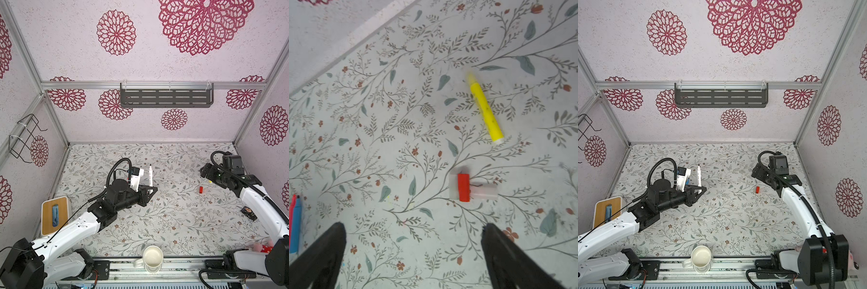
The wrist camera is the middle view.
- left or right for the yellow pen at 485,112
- Right.
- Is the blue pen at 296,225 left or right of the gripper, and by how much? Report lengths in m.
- Should be 0.277 metres left.
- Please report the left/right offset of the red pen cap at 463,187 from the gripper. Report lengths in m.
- Looks like 0.076 metres right.
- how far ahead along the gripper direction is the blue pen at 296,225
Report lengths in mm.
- The blue pen at 296,225: 198 millimetres.
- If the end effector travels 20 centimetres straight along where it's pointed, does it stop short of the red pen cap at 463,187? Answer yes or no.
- No.
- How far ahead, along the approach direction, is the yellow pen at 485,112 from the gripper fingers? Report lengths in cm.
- About 17.5 centimetres.
